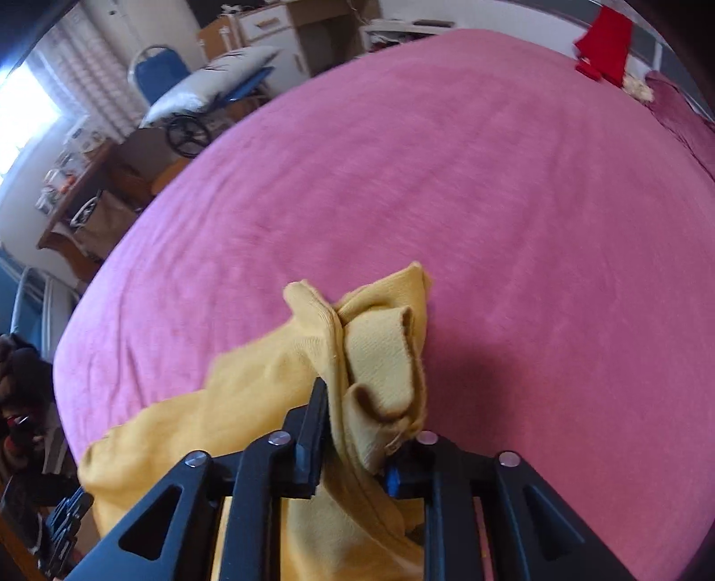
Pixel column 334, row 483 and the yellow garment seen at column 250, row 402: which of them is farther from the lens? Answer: the yellow garment seen at column 250, row 402
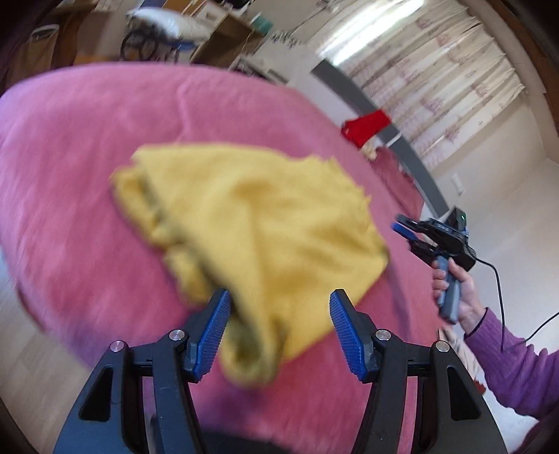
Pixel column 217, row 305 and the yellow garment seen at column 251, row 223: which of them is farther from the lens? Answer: the yellow garment seen at column 251, row 223
